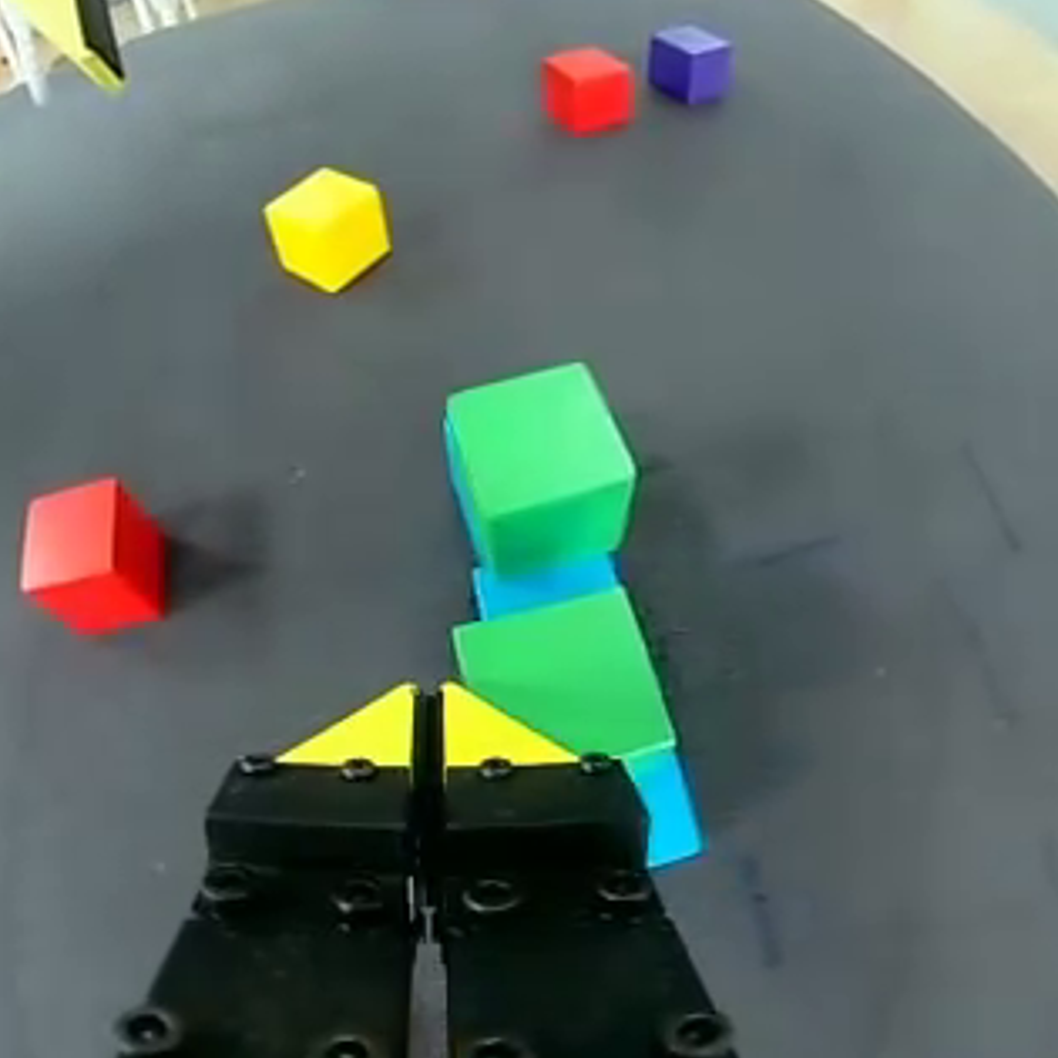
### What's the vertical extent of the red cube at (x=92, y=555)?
It stands 3.1 centimetres high.

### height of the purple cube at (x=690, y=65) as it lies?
I'd say 3.0 centimetres.

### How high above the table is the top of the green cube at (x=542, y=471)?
Its top is 5.9 centimetres up.

